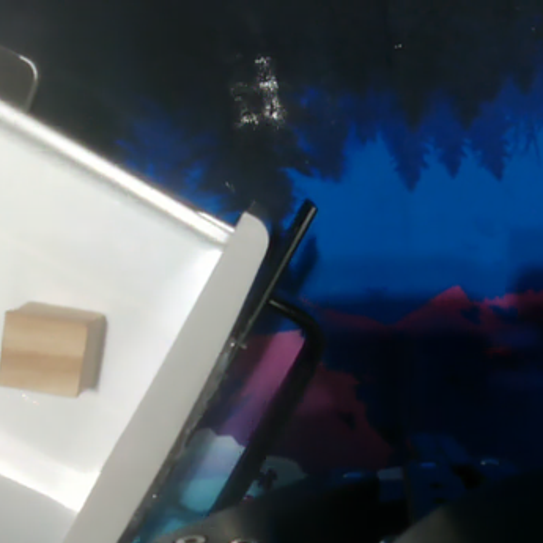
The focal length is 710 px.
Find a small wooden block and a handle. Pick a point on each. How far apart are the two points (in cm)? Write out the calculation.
Small wooden block: at (51, 350), depth ≈ 27.2 cm
Handle: at (290, 340), depth ≈ 40.7 cm
Gap across the image ≈ 8.7 cm
Depth gap = 40.7 - 27.2 = 13.5 cm
Straight-line distance = √(gap across the image² + depth gap²) = √(8.7² + 13.5²) = 16.1 cm
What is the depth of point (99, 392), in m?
0.304
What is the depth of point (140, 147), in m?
0.391
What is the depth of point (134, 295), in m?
0.295
